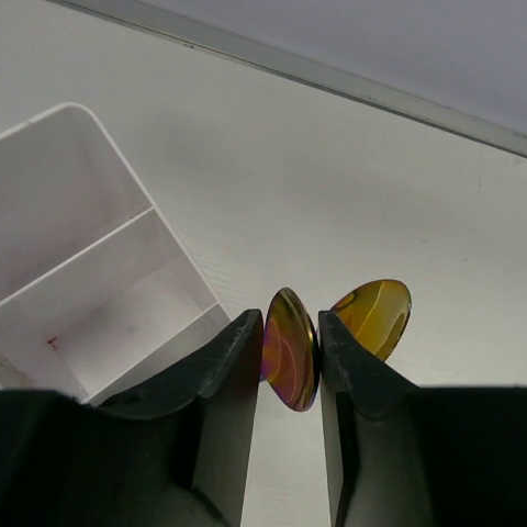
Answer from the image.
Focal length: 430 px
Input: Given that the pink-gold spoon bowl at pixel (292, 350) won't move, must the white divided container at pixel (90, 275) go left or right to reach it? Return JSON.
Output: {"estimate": "right"}
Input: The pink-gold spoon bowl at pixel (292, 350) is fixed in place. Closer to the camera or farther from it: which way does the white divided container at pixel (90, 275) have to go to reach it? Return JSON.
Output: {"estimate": "closer"}
